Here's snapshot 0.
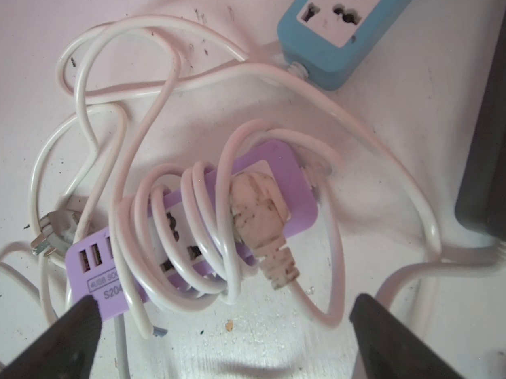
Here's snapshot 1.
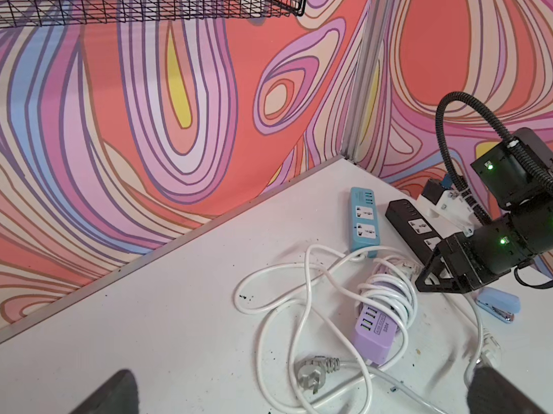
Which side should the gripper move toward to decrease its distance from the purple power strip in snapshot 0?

left

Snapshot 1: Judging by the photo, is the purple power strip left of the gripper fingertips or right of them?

right

